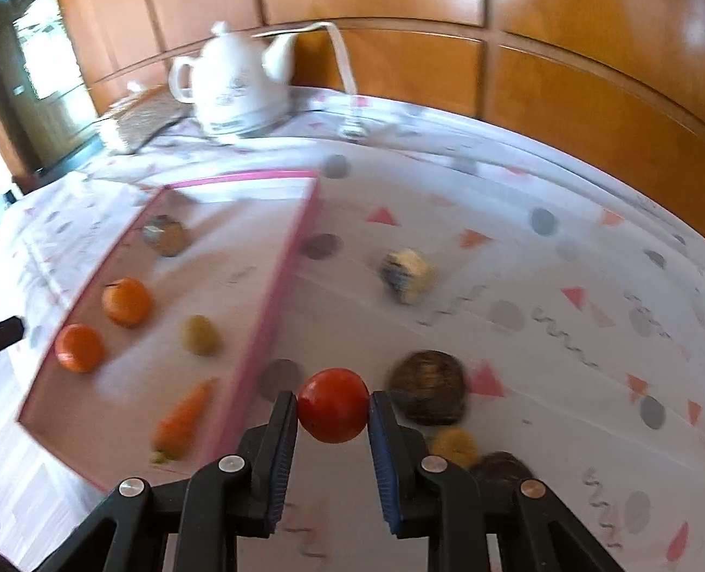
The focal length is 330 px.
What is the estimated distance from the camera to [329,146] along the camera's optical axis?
1.158 feet

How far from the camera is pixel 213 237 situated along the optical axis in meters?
0.30

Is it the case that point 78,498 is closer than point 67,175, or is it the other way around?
point 78,498

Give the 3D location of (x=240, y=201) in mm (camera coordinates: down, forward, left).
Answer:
(-92, 335, 118)

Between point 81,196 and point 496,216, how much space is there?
672 mm

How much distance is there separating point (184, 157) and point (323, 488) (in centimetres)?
48.6

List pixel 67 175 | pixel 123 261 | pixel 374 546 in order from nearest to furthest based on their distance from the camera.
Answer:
pixel 374 546 → pixel 123 261 → pixel 67 175

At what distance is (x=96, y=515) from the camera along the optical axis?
44mm

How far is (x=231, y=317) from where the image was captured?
23.5 centimetres

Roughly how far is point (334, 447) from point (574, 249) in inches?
11.09

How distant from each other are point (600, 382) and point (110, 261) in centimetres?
44.0

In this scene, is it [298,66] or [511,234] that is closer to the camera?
[511,234]

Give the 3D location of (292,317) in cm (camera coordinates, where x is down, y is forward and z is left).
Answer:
(2.2, 23.6, 4.3)

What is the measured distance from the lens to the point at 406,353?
216mm

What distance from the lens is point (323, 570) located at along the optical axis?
0.417 ft

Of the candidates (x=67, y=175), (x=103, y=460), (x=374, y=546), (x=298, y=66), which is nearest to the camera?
(x=374, y=546)

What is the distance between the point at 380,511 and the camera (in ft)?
0.49

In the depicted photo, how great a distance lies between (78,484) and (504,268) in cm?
38.7

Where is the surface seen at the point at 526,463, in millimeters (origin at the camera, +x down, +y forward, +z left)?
(105, 161, -109)

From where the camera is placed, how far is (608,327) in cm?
22.0

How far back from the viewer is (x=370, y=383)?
0.665ft

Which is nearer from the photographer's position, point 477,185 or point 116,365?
point 116,365

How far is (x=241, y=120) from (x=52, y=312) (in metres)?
0.37
